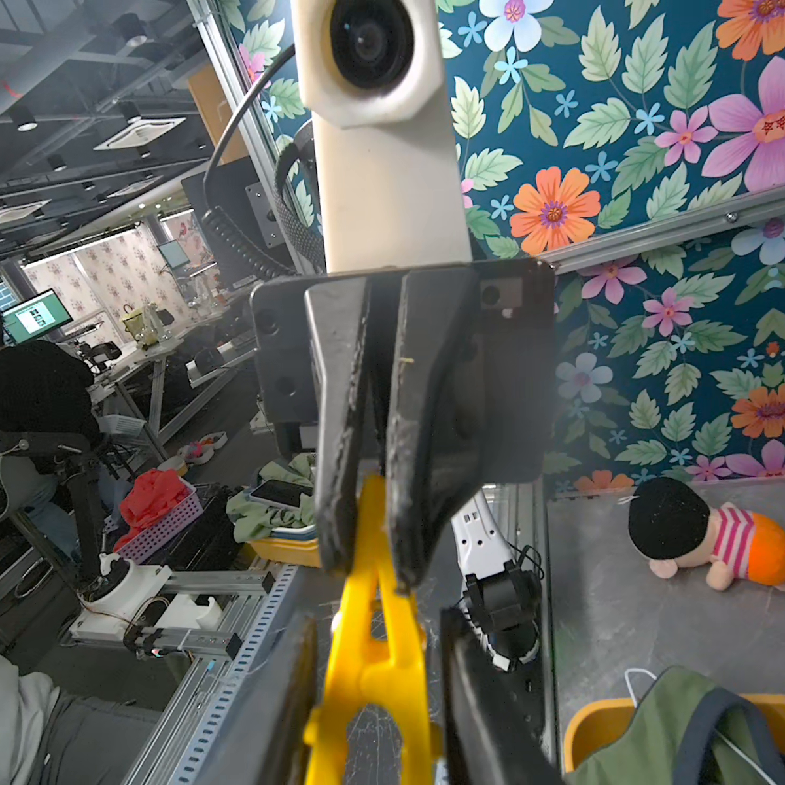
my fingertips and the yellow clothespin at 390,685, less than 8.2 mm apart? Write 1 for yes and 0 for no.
0
